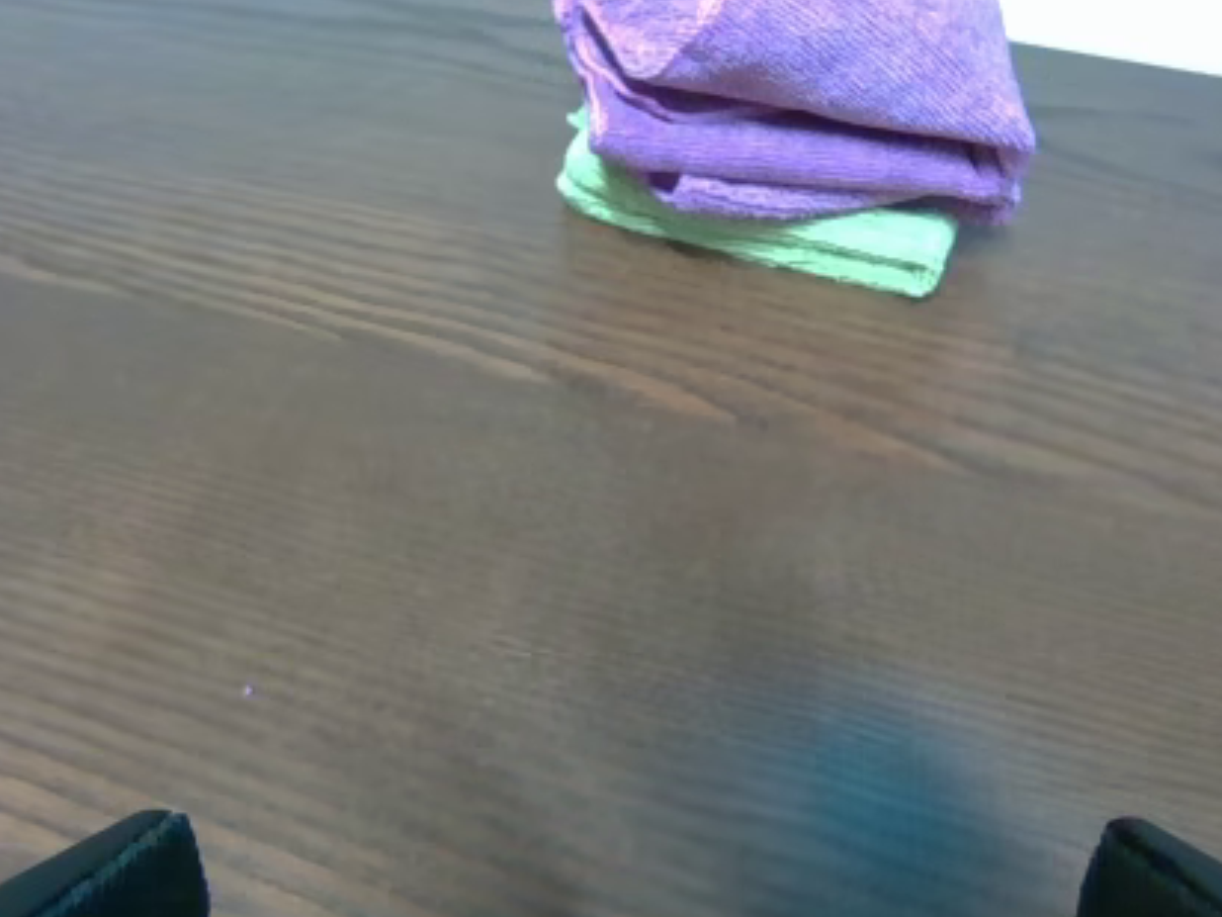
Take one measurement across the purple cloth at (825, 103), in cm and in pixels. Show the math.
Real size ~ 14.3 cm
Edge pixels: (588, 103), (1021, 103)
Apparent size = 1021 - 588 = 433 px
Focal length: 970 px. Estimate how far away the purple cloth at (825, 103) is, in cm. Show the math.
Distance = focal length * real size / apparent size = 970 * 14.3 / 433 = 32.0 cm
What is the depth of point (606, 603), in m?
0.263
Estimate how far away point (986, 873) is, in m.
0.221
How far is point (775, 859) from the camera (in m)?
0.220
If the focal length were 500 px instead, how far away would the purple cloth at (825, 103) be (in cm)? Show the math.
Distance = focal length * real size / apparent size = 500 * 14.3 / 433 = 16.5 cm
